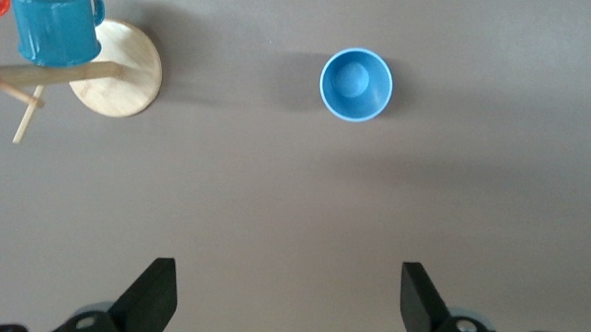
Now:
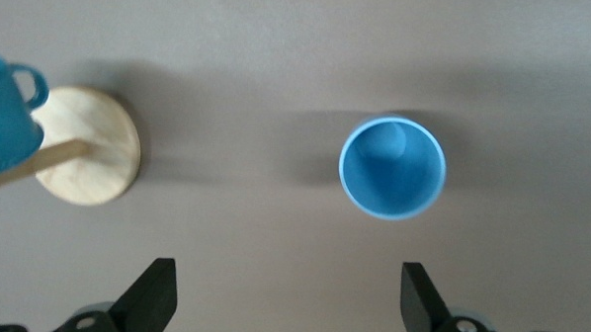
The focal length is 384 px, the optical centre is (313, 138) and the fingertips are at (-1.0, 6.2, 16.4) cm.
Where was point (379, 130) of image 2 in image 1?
[350, 71]
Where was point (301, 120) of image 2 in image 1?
[292, 59]
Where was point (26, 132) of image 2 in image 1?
[91, 41]
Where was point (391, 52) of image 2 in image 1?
[363, 12]
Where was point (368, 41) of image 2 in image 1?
[346, 3]
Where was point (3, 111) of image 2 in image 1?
[80, 21]
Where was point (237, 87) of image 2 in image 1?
[243, 30]
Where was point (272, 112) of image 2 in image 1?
[269, 51]
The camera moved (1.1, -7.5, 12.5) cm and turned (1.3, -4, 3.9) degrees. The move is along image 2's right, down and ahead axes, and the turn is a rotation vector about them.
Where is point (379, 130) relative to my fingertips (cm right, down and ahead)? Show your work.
Match in image 1: (350, 71)
Lens distortion: small
Corrected for the turn = (350, 71) rotated by (-1.3, 4, -3.9) degrees = (373, 76)
Parallax in y = 76 - 130 = -54 px
Pixels from centre = 76 - 138 = -62 px
Depth = (focal length * move down - pixels from centre * move ahead) / parallax = (384 * (-7.5) - (-62) * 12.5) / (-54) = (-2880 - (-775)) / (-54) = -2105 / (-54) = 39.0 cm
Right of the camera = (x - centre x) * depth / focal length = (379 - 313) * 39.0 / 384 = 6.7 cm
Down from the camera = (y - centre y) * depth / focal length = (130 - 138) * 39.0 / 384 = -0.8 cm
From the fingertips = (right, down, depth) - fingertips = (6.7, -0.8, 39.0) - (-1.0, 6.2, 16.4) = (7.7, -7.0, 22.6) cm
Is that point where the fingertips would close? no
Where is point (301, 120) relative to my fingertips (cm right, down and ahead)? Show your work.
Match in image 1: (292, 59)
Lens distortion: small
Corrected for the turn = (292, 59) rotated by (-1.3, 4, -3.9) degrees = (314, 69)
Parallax in y = 69 - 120 = -51 px
Pixels from centre = 69 - 138 = -69 px
Depth = (focal length * move down - pixels from centre * move ahead) / parallax = (384 * (-7.5) - (-69) * 12.5) / (-51) = (-2880 - (-862.5)) / (-51) = -2017.5 / (-51) = 39.6 cm
Right of the camera = (x - centre x) * depth / focal length = (301 - 313) * 39.6 / 384 = -1.2 cm
Down from the camera = (y - centre y) * depth / focal length = (120 - 138) * 39.6 / 384 = -1.9 cm
From the fingertips = (right, down, depth) - fingertips = (-1.2, -1.9, 39.6) - (-1.0, 6.2, 16.4) = (-0.2, -8.1, 23.2) cm
Is that point where the fingertips would close? no
